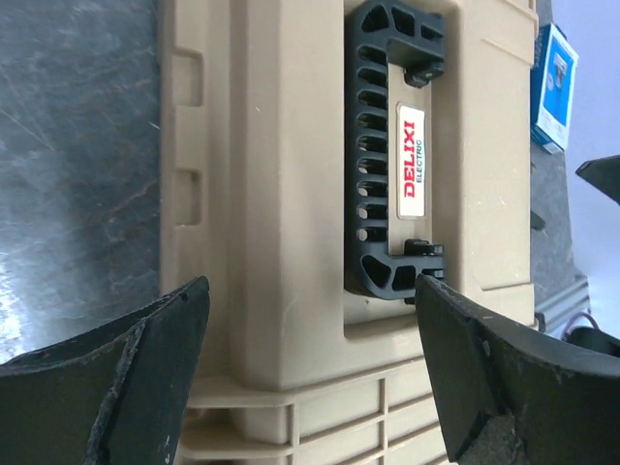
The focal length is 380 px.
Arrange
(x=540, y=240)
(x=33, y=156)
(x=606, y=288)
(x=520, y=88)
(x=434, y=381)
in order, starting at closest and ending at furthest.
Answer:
1. (x=434, y=381)
2. (x=520, y=88)
3. (x=33, y=156)
4. (x=540, y=240)
5. (x=606, y=288)

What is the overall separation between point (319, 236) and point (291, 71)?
0.064 meters

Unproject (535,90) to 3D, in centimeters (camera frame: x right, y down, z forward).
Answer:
(37.1, -24.2, 63.5)

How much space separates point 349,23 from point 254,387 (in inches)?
6.17

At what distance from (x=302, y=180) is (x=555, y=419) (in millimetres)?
109

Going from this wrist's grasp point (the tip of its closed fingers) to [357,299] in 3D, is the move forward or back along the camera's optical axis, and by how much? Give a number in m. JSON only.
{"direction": "forward", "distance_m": 0.030}

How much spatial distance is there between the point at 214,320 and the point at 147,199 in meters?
0.202

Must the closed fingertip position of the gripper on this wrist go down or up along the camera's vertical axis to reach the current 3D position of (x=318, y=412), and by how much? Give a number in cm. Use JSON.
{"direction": "down", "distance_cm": 5.2}

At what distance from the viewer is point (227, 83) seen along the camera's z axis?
0.506 ft

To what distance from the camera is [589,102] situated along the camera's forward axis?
72.4 centimetres

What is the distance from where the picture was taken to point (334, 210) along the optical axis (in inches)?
6.14

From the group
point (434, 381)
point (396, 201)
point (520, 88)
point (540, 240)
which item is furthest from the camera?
point (540, 240)

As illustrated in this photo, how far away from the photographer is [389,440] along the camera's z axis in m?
0.176

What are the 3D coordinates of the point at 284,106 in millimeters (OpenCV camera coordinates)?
(-12, -48, 143)

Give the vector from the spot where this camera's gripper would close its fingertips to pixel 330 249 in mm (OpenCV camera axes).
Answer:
(8, -13, 5)

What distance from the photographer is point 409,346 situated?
0.180 m

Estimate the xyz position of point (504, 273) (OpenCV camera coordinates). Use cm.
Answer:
(11.4, 2.4, 22.9)

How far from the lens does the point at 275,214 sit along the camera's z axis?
0.467 feet

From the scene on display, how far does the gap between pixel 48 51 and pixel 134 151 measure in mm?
89

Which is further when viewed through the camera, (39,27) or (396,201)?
(39,27)

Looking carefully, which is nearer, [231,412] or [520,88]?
[231,412]

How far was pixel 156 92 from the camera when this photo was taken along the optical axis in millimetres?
322

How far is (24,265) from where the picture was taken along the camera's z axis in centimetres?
27.1

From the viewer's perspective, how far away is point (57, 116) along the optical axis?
28.2cm

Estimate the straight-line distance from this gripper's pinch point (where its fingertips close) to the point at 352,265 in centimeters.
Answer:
2.5

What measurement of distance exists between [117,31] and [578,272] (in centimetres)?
89.0
